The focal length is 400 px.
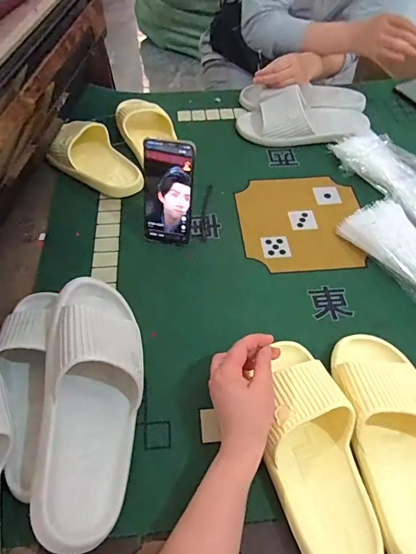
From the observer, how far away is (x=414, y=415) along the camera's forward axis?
1.383 ft

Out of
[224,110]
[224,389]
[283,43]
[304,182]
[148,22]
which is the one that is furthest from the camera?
[148,22]

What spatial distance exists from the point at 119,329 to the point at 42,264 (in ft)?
0.80

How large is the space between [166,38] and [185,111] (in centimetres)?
183.1

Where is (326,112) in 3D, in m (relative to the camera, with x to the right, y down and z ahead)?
(0.248, -0.345, 0.846)

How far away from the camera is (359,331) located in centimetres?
55.6

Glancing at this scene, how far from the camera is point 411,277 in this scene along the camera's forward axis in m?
0.59

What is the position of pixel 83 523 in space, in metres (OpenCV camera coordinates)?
(-0.118, 0.233, 0.381)

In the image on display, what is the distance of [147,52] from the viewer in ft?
8.14

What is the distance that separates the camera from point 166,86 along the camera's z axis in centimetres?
223.0

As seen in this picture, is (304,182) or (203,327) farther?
(304,182)

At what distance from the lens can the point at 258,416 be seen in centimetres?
42.7

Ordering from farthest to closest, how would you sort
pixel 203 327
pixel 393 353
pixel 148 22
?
pixel 148 22 > pixel 203 327 > pixel 393 353

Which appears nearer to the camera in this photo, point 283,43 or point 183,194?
point 183,194

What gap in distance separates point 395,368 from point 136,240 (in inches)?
16.69

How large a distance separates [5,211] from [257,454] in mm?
560

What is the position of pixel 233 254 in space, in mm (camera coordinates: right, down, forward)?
(40, -36, 643)

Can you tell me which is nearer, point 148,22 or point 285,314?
point 285,314

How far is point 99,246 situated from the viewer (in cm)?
66.0

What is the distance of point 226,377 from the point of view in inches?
16.94

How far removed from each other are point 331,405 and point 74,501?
0.28m

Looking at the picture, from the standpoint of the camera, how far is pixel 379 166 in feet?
2.42

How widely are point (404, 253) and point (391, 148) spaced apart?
10.24 inches
